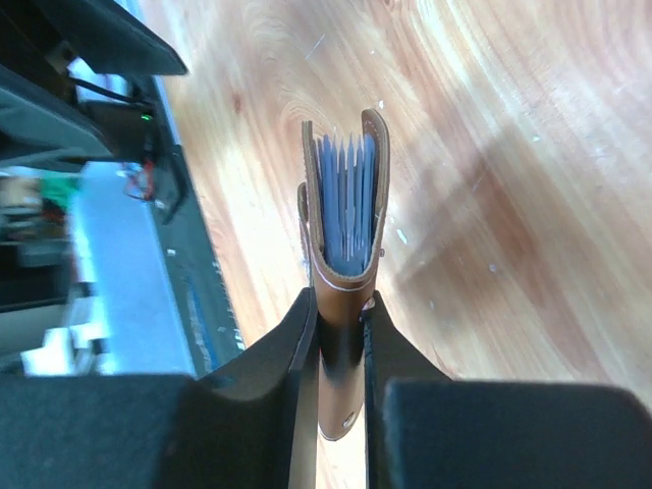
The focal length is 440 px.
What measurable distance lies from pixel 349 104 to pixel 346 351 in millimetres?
162

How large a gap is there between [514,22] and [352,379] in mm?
150

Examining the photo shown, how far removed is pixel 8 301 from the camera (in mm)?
3837

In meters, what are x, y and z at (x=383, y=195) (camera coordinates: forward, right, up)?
(0.127, 0.017, 0.014)

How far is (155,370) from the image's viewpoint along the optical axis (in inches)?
22.77

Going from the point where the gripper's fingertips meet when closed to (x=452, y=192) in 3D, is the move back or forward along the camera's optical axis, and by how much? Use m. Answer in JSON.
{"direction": "forward", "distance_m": 0.050}

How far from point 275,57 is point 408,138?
0.14 metres

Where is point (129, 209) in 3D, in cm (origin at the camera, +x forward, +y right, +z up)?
(59.8, -25.6, 4.6)

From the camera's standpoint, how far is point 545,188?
0.539ft

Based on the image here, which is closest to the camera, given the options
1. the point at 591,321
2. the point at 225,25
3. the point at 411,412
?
the point at 411,412

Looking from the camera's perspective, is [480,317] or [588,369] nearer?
[588,369]

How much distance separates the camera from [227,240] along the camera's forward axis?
0.39 metres

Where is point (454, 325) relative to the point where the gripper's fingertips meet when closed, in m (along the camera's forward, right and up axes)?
(0.056, 0.055, -0.020)

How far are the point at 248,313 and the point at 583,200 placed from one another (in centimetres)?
27.8

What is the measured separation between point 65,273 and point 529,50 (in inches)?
188.55

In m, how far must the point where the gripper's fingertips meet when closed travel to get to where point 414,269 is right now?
0.08

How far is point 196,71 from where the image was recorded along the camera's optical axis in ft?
1.34

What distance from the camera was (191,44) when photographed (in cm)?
41.2

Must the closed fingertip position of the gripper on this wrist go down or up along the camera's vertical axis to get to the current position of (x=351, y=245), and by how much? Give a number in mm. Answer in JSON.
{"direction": "up", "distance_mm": 19}

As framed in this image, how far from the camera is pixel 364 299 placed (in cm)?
12.3

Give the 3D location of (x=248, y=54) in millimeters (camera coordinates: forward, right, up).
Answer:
(332, -58, 142)

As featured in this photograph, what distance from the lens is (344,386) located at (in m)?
0.15

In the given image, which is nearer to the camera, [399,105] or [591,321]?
[591,321]

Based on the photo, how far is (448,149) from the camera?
198mm

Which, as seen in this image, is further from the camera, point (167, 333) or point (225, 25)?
point (167, 333)

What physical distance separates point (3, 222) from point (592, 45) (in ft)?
16.23

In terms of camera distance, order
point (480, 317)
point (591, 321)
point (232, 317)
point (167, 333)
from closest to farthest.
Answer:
point (591, 321)
point (480, 317)
point (232, 317)
point (167, 333)
